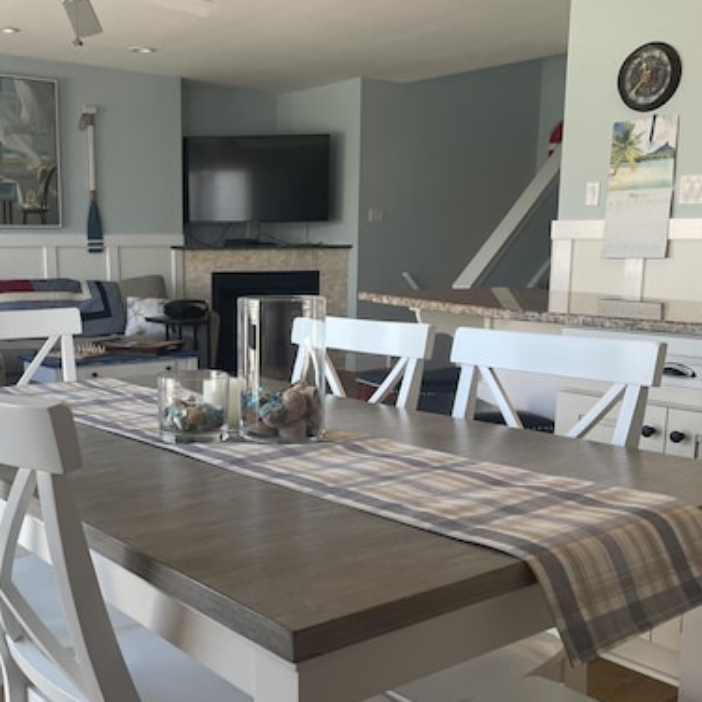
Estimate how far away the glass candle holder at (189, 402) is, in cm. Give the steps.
Edges: (157, 406), (229, 406)
Actual size ≈ 12.4 cm
Size in the image = 229 - 157 = 72 px
Focal length ≈ 900 px
Distance = focal length · actual size / size in the image = 900 · 12.4 / 72 = 155.0 cm
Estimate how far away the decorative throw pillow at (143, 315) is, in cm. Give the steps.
Edges: (126, 316), (164, 316)
Actual size ≈ 26.1 cm
Size in the image = 164 - 126 = 38 px
Distance = focal length · actual size / size in the image = 900 · 26.1 / 38 = 618.2 cm
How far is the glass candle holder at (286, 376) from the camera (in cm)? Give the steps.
Edges: (280, 295), (280, 439)
Actual size ≈ 24.2 cm
Size in the image = 439 - 295 = 144 px
Distance = focal length · actual size / size in the image = 900 · 24.2 / 144 = 151.2 cm
